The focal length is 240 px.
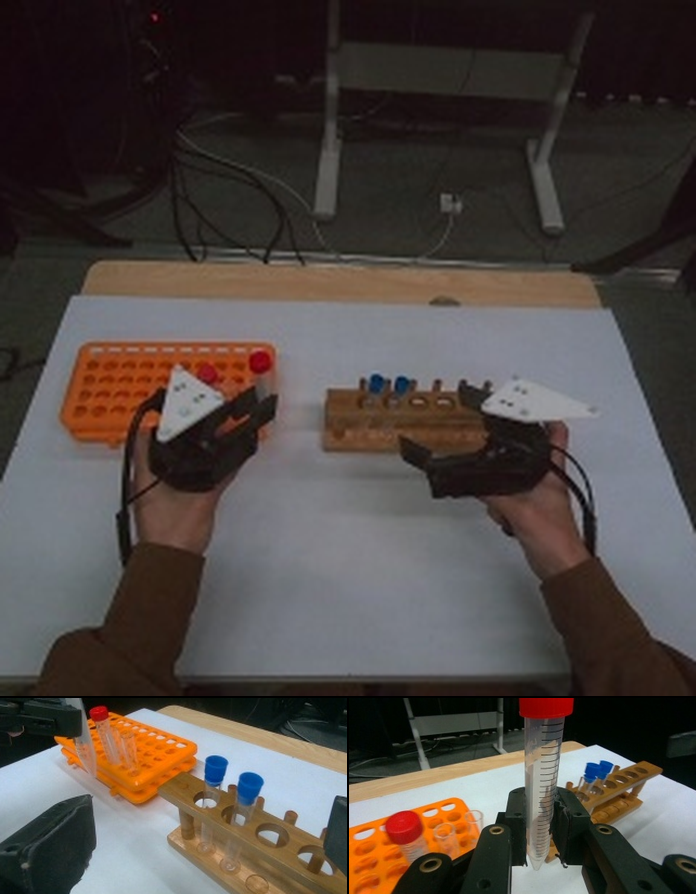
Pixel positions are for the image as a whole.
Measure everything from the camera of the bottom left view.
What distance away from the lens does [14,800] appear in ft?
1.22

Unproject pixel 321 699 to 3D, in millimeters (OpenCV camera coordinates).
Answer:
(1035, -675, 1572)

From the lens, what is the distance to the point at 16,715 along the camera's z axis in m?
0.18

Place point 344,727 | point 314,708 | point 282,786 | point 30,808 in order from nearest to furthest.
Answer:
1. point 282,786
2. point 30,808
3. point 344,727
4. point 314,708

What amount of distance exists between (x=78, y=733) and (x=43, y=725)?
2.5 cm

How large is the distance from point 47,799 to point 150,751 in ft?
0.57

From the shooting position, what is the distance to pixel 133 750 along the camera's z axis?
280 millimetres

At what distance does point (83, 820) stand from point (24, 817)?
31.6cm

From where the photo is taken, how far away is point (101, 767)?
333 mm

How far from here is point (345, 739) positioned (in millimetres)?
1511

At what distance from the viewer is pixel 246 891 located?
0.20 meters

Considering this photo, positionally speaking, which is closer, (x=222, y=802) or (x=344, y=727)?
(x=222, y=802)

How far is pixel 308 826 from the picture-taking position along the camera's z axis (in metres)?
0.27

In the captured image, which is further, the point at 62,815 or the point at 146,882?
the point at 146,882

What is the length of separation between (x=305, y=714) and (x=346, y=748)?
1.763ft

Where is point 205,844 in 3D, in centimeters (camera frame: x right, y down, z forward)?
(3.2, 4.8, 23.0)

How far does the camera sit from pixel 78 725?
0.19 m
